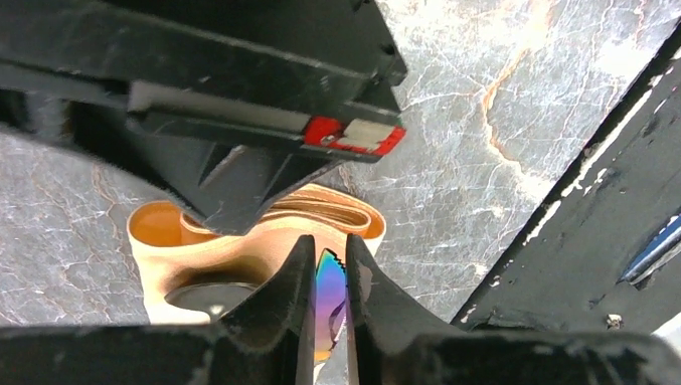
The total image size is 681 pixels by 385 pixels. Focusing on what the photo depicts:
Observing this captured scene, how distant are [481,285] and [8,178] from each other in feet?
0.76

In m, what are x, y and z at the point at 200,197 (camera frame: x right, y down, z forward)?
(-0.041, 0.002, 0.128)

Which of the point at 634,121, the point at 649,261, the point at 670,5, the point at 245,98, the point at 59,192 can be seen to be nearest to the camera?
the point at 245,98

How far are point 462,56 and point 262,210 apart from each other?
8.6cm

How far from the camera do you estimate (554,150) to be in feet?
0.58

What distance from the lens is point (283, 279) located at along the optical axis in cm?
10.1

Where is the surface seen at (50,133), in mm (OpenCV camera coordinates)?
(-56, -11, 83)

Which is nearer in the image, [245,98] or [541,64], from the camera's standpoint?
[245,98]

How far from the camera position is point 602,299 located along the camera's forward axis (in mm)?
237

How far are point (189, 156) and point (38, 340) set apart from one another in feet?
0.28

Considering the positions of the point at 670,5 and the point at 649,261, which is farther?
the point at 649,261

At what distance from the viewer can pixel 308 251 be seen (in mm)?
123

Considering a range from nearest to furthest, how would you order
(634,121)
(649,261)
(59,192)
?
(634,121), (59,192), (649,261)

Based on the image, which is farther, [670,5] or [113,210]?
[113,210]

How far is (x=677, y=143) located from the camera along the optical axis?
0.571 ft

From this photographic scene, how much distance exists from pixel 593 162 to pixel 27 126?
192mm

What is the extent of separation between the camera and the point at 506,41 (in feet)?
0.48

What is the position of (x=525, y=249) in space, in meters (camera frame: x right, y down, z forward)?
(0.091, 0.028, 0.215)

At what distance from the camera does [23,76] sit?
65 millimetres

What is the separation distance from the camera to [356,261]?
11.3cm

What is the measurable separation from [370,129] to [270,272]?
141 millimetres

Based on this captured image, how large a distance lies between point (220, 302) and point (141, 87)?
159mm

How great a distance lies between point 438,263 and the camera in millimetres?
223
